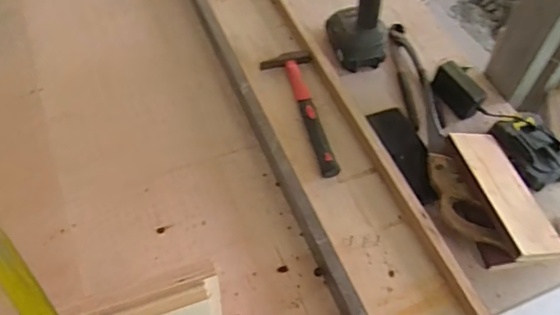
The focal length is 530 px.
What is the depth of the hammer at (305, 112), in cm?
80.6
